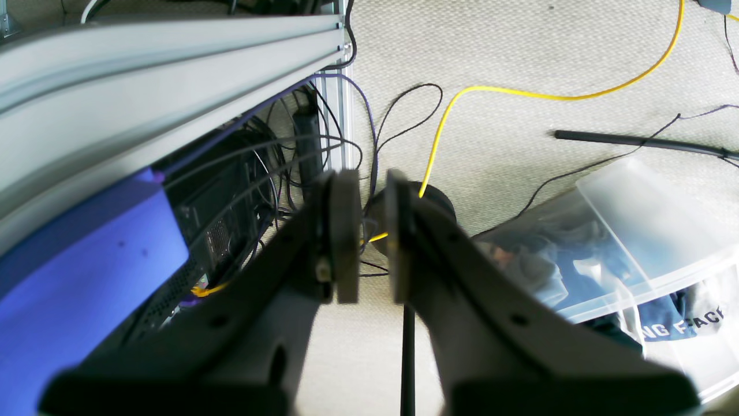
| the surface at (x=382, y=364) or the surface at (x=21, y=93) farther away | The surface at (x=382, y=364) |
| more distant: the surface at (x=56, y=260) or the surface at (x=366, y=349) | The surface at (x=366, y=349) |
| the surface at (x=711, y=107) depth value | 56 cm |
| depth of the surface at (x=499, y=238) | 71 cm |
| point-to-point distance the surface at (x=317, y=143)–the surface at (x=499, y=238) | 45 cm |
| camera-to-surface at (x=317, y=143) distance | 65 cm |
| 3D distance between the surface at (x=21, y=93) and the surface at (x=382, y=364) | 114 cm |
